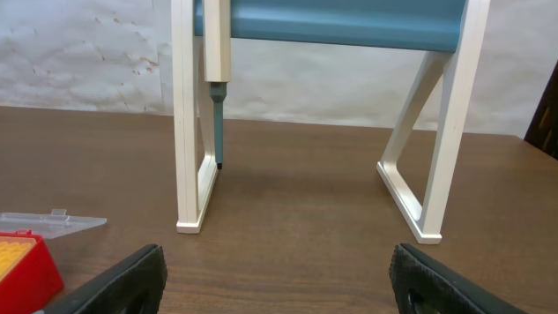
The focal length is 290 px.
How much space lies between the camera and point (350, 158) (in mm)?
504

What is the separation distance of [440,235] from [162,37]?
559 millimetres

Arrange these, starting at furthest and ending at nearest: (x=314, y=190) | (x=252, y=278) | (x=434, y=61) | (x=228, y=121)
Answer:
(x=228, y=121) > (x=314, y=190) > (x=434, y=61) > (x=252, y=278)

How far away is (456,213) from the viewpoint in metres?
0.388

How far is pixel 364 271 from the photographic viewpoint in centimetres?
29.8

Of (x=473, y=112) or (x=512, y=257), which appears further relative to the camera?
(x=473, y=112)

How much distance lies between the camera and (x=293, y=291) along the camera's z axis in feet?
0.896

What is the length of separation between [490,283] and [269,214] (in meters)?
0.247

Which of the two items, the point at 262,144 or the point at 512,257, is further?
the point at 262,144

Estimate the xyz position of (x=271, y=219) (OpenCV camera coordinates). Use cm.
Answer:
(-0.9, 7.8, 36.0)

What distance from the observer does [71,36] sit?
0.545 metres

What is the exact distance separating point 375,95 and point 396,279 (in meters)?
0.562

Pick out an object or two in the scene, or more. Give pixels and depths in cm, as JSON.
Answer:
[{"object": "pipette", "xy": [216, 104], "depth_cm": 28.6}]

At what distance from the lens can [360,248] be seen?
1.068 ft

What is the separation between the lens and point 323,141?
0.555 meters

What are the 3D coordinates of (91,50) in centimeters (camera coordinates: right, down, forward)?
(-36.5, -20.6, 55.7)

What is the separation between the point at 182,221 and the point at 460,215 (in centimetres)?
35.8

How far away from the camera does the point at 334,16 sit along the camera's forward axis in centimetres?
27.2
